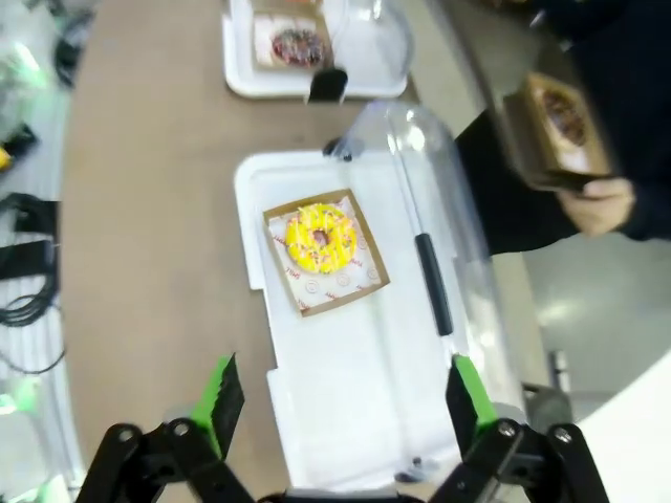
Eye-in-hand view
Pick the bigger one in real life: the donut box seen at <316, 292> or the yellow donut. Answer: donut box
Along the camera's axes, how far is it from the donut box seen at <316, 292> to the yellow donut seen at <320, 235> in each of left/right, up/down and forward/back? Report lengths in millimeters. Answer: right 5, up 74, forward 5
